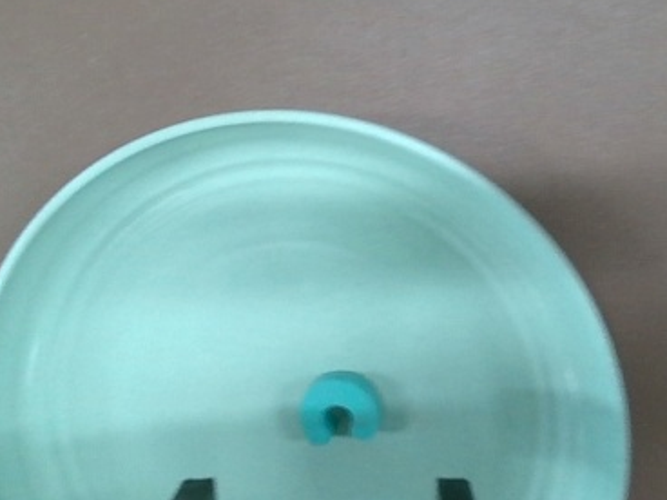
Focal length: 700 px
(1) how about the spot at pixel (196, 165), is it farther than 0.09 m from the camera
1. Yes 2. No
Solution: 1. Yes
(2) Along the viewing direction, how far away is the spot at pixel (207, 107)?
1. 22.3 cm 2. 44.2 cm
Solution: 1. 22.3 cm
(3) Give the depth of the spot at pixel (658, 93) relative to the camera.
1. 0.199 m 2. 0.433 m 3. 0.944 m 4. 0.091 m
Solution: 1. 0.199 m
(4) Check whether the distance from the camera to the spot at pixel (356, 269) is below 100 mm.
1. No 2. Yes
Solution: 1. No
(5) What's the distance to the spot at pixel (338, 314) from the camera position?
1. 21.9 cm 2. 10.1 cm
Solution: 1. 21.9 cm
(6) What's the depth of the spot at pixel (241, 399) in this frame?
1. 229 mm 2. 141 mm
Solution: 1. 229 mm
